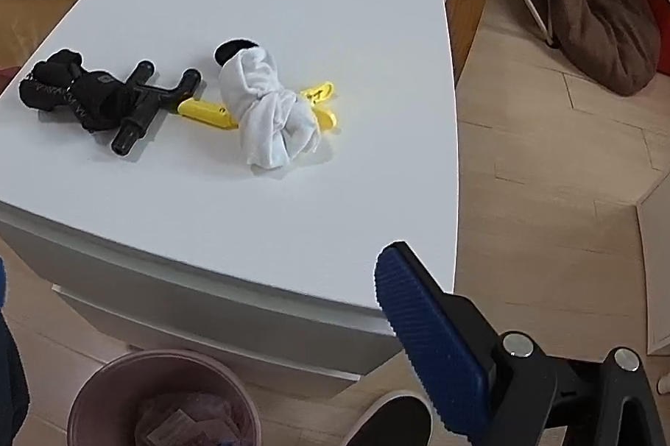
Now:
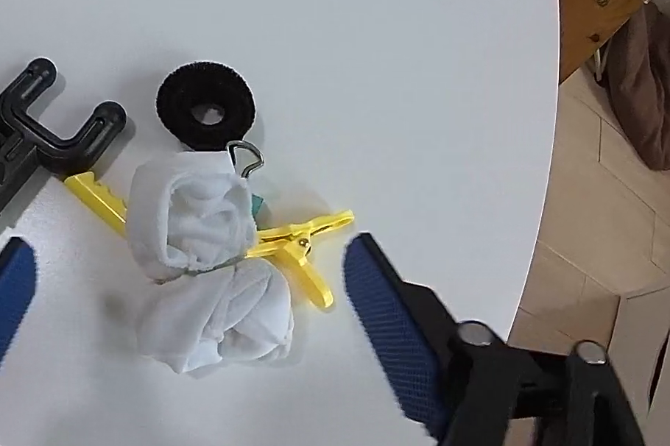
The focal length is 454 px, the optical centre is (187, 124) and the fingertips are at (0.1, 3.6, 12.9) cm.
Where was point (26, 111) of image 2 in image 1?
[145, 84]
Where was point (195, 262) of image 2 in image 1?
[260, 90]
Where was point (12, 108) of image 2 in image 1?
[137, 83]
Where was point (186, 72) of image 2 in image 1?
[226, 44]
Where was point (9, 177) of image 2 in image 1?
[146, 111]
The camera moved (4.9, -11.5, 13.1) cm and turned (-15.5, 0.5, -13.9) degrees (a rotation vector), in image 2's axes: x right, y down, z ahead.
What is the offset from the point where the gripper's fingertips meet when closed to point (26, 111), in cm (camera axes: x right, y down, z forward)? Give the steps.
Match in image 1: (145, 84)
Lens distortion: small
With the camera's turn undone = (145, 84) rotated by (15.5, -0.5, 13.9) degrees = (165, -55)
Parallax in y = -55 - 111 = -166 px
Pixels from centre = -55 - 124 = -179 px
Depth = (focal length · move down - pixels from centre · move ahead) / parallax = (454 · (-11.5) - (-179) · 13.1) / (-166) = (-5221 - (-2344.9)) / (-166) = -2876.1 / (-166) = 17.3 cm
Right of the camera ≈ -6.4 cm
Down from the camera ≈ -0.5 cm
From the fingertips = (right, down, depth) - fingertips = (-6.4, -0.5, 17.3) - (0.1, 3.6, 12.9) = (-6.5, -4.1, 4.4) cm
Between the fingers? no
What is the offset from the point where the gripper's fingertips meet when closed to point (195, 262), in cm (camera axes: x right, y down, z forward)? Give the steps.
Match in image 1: (260, 90)
Lens distortion: small
With the camera's turn undone = (260, 90) rotated by (15.5, -0.5, 13.9) degrees = (282, -18)
Parallax in y = -18 - 262 = -280 px
Pixels from centre = -18 - 124 = -142 px
Depth = (focal length · move down - pixels from centre · move ahead) / parallax = (454 · (-11.5) - (-142) · 13.1) / (-280) = (-5221 - (-1860.2)) / (-280) = -3360.8 / (-280) = 12.0 cm
Right of the camera = (x - centre x) · depth / focal length = (195 - 187) · 12.0 / 454 = 0.2 cm
Down from the camera = (y - centre y) · depth / focal length = (262 - 124) · 12.0 / 454 = 3.6 cm
From the fingertips = (right, down, depth) - fingertips = (0.2, 3.6, 12.0) - (0.1, 3.6, 12.9) = (0.1, 0.0, -0.9) cm
Between the fingers? yes
